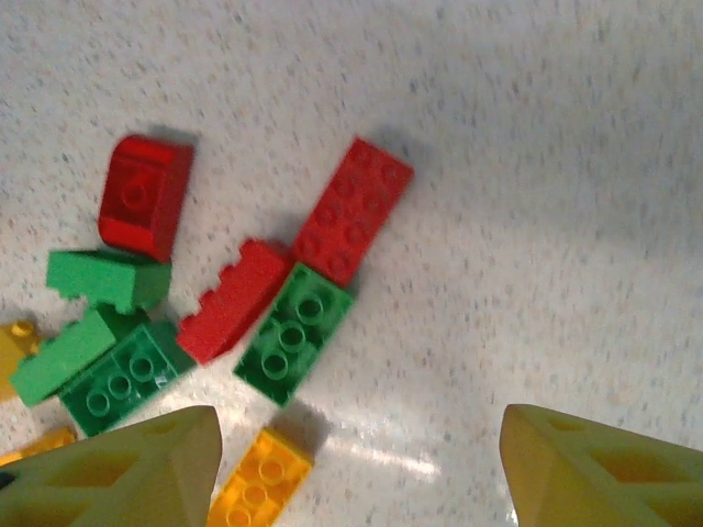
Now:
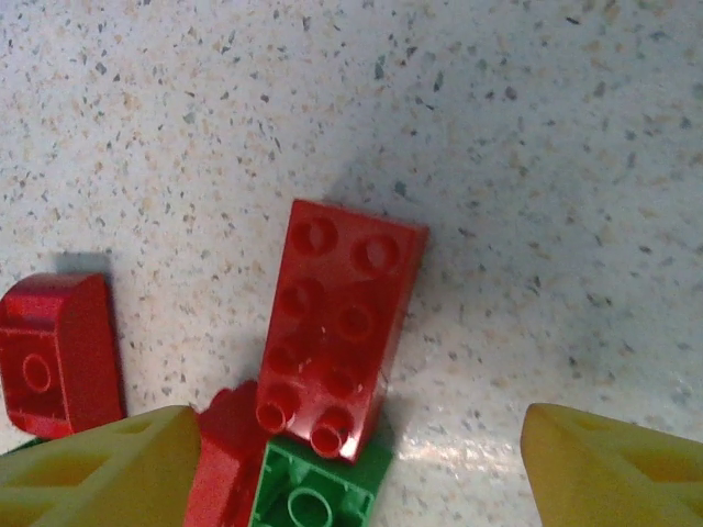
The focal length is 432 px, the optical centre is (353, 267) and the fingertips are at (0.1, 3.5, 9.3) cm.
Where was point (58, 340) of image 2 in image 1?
[165, 176]
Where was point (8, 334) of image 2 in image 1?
[124, 164]
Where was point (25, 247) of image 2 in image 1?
[127, 113]
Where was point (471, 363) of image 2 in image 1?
[415, 255]
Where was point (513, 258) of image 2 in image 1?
[452, 203]
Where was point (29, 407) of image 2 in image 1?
[118, 216]
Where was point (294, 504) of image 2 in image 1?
[300, 305]
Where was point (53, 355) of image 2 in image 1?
[156, 186]
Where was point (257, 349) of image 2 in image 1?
[290, 222]
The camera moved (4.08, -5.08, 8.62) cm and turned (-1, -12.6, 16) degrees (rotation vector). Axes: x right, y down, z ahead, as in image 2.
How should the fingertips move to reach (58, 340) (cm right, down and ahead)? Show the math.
Same point in image 1: (165, 176)
Lens distortion: small
Corrected for the turn = (165, 176) rotated by (1, 12.6, -16) degrees = (251, 214)
Shift in x = 251 - 58 = 193 px
Pixels from centre = 251 - 353 = -102 px
Depth = (focal length · move right - pixels from centre · move ahead) / shift = (432 · 4.08 - (-102) · 8.62) / 193 = (1762.56 - (-879.24)) / 193 = 2641.8 / 193 = 13.7 cm
Right of the camera ≈ -9.5 cm
Down from the camera ≈ 2.4 cm
From the fingertips = (right, down, depth) - fingertips = (-9.5, 2.4, 13.7) - (0.1, 3.5, 9.3) = (-9.6, -1.1, 4.4) cm
Is that point where the fingertips would close? no
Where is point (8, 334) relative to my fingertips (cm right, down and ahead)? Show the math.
Same point in image 1: (124, 164)
Lens distortion: small
Corrected for the turn = (124, 164) rotated by (1, 12.6, -16) degrees = (215, 215)
Shift in x = 215 - 8 = 207 px
Pixels from centre = 215 - 353 = -138 px
Depth = (focal length · move right - pixels from centre · move ahead) / shift = (432 · 4.08 - (-138) · 8.62) / 207 = (1762.56 - (-1189.56)) / 207 = 2952.12 / 207 = 14.3 cm
Right of the camera ≈ -11.6 cm
Down from the camera ≈ 2.2 cm
From the fingertips = (right, down, depth) - fingertips = (-11.6, 2.2, 14.3) - (0.1, 3.5, 9.3) = (-11.7, -1.3, 5.0) cm
Is that point where the fingertips would close? no
